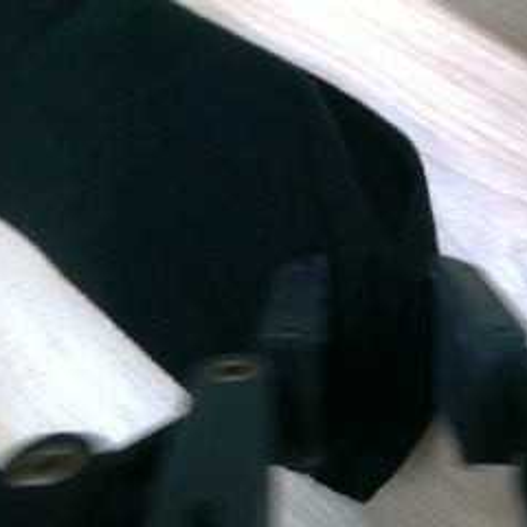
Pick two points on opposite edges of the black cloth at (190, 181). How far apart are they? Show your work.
Real size ≈ 8.0 cm
Edges: (101, 307), (278, 59)
Size in pixels = sqrt((278 - 101)^2 + (307 - 59)^2) = 305 px
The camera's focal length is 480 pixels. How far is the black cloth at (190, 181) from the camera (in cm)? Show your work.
Distance from the camera = focal length * real size / size in pixels = 480 * 8.0 / 305 = 12.6 cm
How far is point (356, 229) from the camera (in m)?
0.105
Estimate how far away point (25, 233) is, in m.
0.135
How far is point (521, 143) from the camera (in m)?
0.120
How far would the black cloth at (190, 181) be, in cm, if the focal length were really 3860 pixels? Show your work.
Distance from the camera = focal length * real size / size in pixels = 3860 * 8.0 / 305 = 101.2 cm
